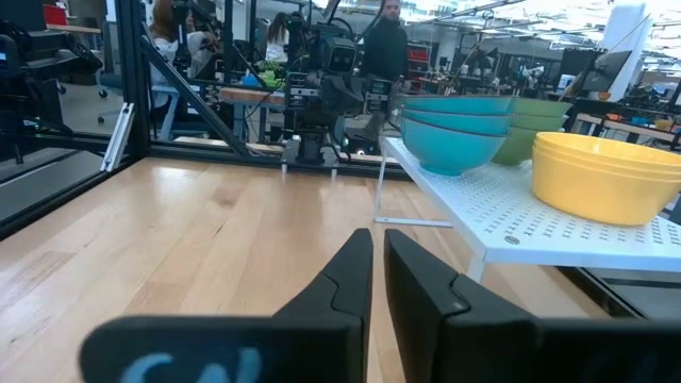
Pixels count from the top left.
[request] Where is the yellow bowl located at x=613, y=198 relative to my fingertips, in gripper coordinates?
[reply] right by 218 millimetres, then down by 49 millimetres, then forward by 170 millimetres
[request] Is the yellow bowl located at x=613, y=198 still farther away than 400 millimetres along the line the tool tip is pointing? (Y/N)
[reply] N
